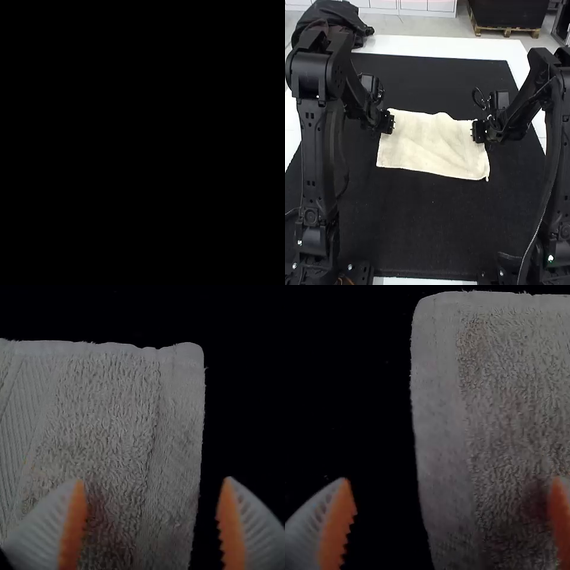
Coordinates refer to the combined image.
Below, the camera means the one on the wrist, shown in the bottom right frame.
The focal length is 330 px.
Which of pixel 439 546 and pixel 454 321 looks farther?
pixel 454 321

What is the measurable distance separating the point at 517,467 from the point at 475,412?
0.086ft

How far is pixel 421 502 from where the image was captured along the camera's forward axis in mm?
114

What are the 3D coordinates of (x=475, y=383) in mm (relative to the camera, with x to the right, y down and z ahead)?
(19, -17, 127)

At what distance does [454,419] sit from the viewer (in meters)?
0.123

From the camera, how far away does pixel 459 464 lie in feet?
0.387

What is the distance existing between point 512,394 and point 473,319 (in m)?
0.039

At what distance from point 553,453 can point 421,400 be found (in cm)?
5.5

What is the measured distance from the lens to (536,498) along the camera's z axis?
11.8 centimetres

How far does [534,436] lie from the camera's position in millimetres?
119

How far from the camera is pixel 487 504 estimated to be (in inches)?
4.57

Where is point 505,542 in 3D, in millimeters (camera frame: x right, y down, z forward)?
(29, 44, 115)

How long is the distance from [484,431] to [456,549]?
45 mm

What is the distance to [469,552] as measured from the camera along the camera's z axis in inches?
4.34

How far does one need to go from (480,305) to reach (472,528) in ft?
0.317

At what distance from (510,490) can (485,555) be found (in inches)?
1.06

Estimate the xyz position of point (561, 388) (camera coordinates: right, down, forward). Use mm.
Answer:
(55, -16, 125)

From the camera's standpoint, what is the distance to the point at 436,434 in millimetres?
122

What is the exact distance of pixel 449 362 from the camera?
13.0cm
